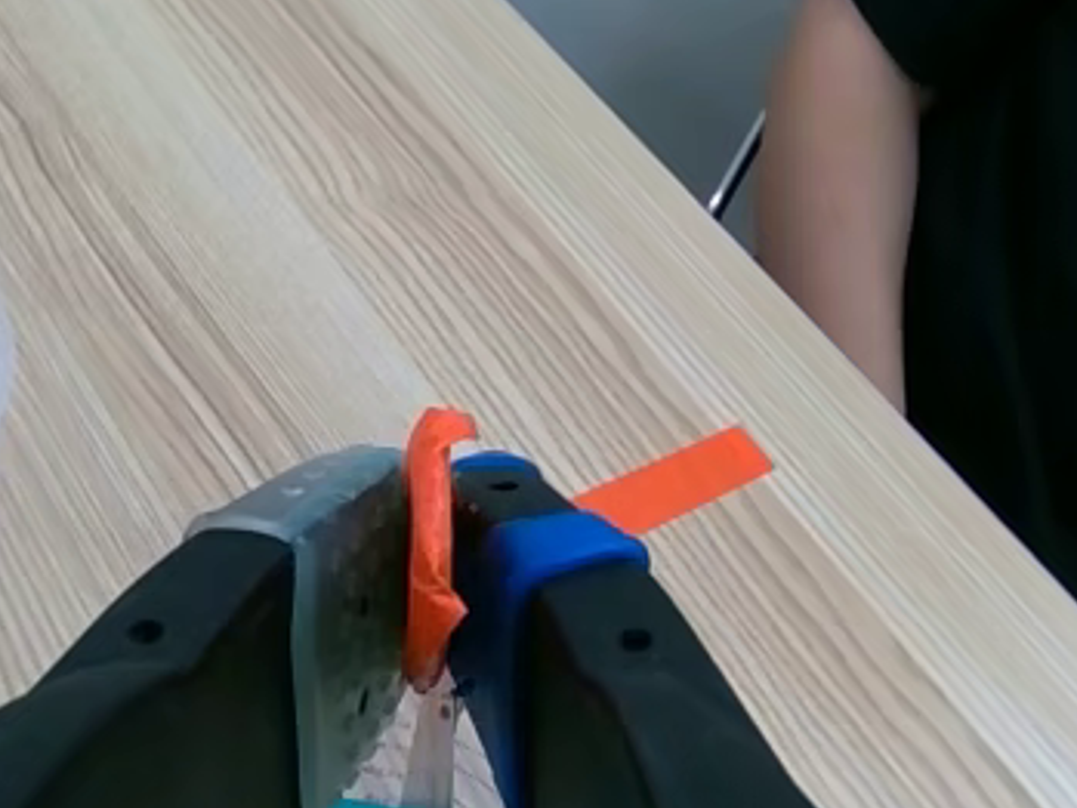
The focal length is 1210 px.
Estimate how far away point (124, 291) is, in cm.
36.4
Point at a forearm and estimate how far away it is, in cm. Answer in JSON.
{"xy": [837, 168], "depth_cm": 60.7}
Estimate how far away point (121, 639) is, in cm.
8.6
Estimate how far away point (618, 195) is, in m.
0.465
